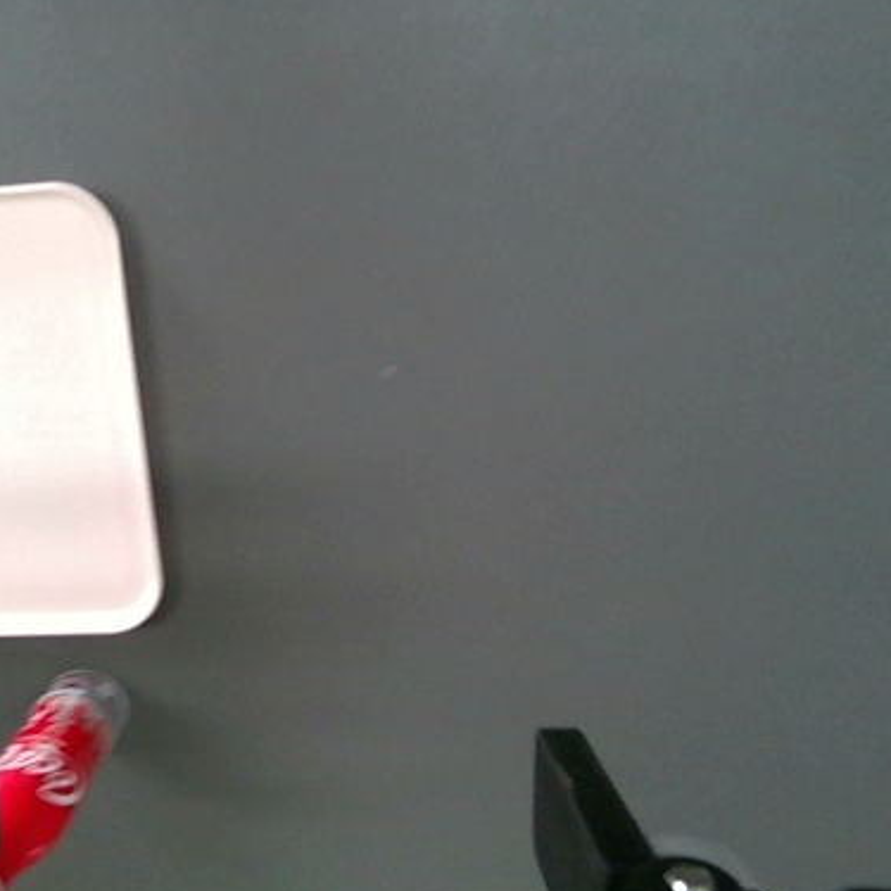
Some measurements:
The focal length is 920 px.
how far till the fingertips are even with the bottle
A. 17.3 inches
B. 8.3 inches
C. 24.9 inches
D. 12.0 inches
D
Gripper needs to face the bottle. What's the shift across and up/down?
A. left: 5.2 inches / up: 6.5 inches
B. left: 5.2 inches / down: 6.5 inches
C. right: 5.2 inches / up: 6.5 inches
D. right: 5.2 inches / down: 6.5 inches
B
